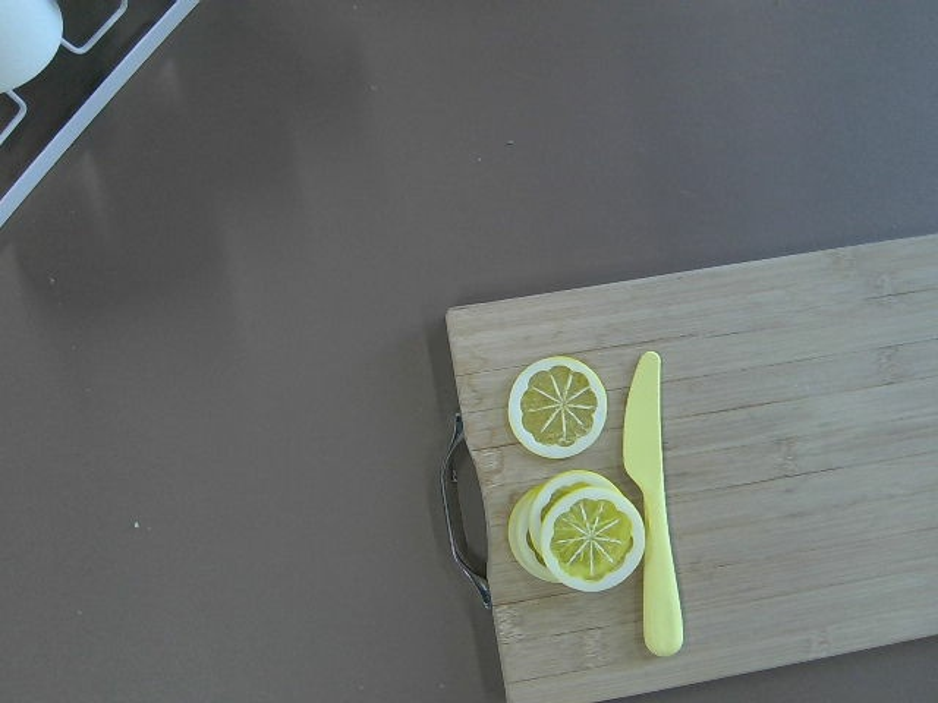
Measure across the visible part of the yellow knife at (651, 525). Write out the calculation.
True size ~ 16.6 cm
Edges: (638, 363), (662, 655)
Apparent size = sqrt((662 - 638)**2 + (655 - 363)**2) = 293 px
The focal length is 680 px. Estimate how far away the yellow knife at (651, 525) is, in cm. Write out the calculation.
Depth = focal length * true size / apparent size = 680 * 16.6 / 293 = 38.5 cm
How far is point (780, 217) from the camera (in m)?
0.427
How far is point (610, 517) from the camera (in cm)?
38.0
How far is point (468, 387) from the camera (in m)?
0.396
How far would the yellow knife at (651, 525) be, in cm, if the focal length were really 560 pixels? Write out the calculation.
Depth = focal length * true size / apparent size = 560 * 16.6 / 293 = 31.7 cm
